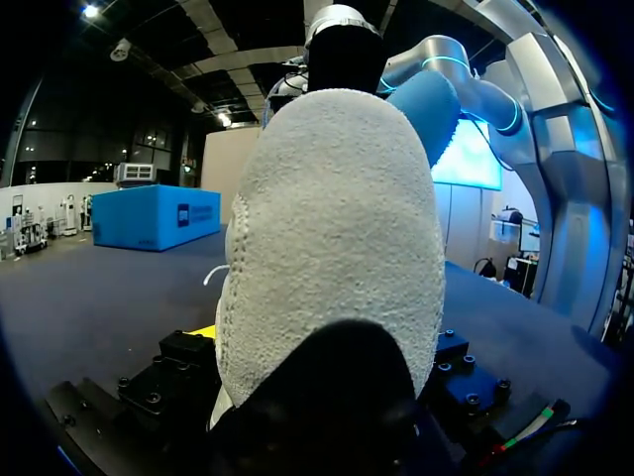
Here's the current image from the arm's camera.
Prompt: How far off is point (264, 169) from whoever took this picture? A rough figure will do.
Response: Somewhere near 7 cm.

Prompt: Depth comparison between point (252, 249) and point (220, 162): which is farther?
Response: Point (220, 162) is further away.

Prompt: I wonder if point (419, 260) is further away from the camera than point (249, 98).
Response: No.

